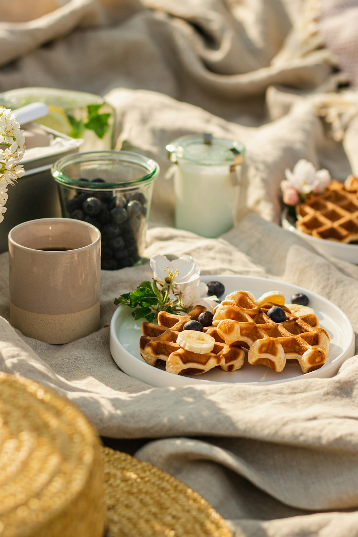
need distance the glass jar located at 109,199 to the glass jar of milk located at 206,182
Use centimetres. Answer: 15cm
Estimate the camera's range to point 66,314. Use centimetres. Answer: 76cm
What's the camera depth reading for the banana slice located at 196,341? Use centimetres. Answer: 71cm
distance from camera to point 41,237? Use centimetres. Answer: 79cm
